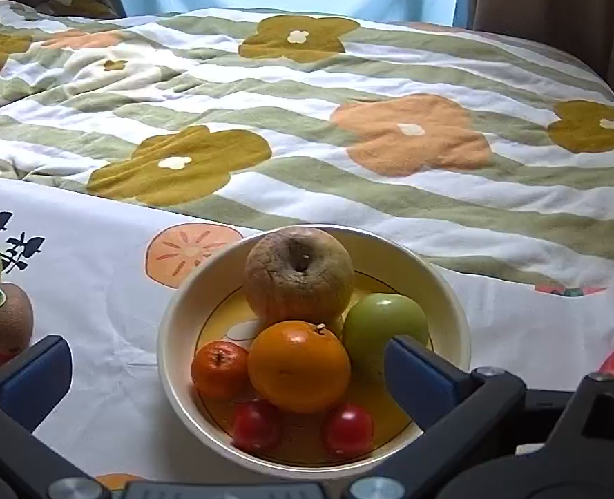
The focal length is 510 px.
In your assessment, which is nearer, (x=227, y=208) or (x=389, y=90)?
(x=227, y=208)

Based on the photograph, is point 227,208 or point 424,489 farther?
point 227,208

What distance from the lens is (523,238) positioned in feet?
2.216

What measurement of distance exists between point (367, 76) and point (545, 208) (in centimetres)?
48.8

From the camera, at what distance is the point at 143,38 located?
121.1cm

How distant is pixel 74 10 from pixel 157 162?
113.5 centimetres

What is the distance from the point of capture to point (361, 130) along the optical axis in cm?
88.0

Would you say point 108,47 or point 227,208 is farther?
point 108,47

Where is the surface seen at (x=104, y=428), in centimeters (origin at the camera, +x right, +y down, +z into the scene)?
(-12.9, 12.0, 30.6)

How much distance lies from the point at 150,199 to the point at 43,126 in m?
0.428

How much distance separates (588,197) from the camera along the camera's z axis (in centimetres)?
72.4

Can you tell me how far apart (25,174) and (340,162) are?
0.579 metres

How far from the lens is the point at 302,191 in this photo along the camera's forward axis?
0.760m

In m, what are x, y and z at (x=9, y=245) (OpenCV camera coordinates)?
(-0.281, -0.001, 0.432)

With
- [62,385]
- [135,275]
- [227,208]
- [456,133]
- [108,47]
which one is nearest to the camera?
[62,385]

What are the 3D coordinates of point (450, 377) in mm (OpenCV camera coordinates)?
(31, 27, 106)

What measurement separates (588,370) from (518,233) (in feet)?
1.292

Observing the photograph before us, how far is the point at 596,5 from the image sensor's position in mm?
1146

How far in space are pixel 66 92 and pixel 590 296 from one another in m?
1.106

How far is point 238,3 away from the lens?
1561 millimetres

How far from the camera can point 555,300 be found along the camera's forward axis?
1.242ft

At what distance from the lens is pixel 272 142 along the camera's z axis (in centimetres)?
85.8

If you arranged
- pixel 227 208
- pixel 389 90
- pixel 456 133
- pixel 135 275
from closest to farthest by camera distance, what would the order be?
pixel 135 275, pixel 227 208, pixel 456 133, pixel 389 90
